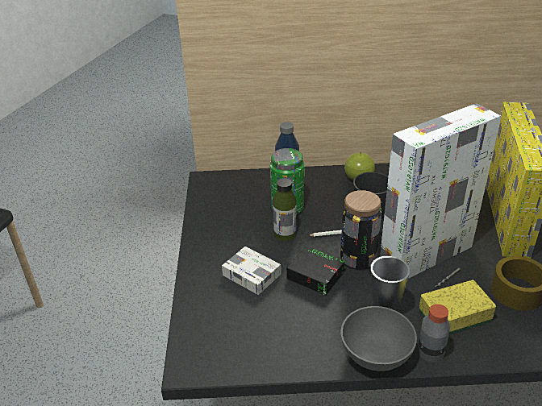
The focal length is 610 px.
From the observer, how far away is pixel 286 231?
1254 mm

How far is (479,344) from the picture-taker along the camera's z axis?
1.037m

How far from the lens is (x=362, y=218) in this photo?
1.116m

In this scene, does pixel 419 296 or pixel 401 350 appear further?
pixel 419 296

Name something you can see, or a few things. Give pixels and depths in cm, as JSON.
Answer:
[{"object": "jar", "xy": [289, 170], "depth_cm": 126.2}, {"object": "bowl", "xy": [378, 337], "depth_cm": 104.9}, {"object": "box", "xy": [437, 186], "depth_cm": 106.2}]

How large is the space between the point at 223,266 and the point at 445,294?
1.371ft

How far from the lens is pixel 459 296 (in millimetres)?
1072

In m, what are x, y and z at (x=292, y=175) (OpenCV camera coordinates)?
(0.045, -0.058, 1.265)

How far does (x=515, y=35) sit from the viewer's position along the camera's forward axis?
1535mm

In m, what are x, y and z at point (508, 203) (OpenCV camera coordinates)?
(0.469, 0.001, 1.193)

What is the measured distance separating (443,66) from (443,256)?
24.09 inches

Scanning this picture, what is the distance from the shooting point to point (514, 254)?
120.3 centimetres

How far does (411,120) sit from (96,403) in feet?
4.556

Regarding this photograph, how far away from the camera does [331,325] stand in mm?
1082

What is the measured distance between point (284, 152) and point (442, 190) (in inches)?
14.14

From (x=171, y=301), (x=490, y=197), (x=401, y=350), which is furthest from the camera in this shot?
(x=171, y=301)

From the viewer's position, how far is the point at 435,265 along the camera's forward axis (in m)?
1.197
